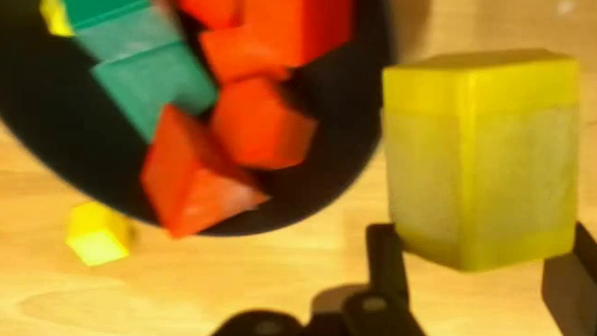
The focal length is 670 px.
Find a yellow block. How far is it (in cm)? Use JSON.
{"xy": [483, 164], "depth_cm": 13.8}
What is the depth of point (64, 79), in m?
0.284
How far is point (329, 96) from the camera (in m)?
0.301
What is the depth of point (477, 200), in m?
0.140
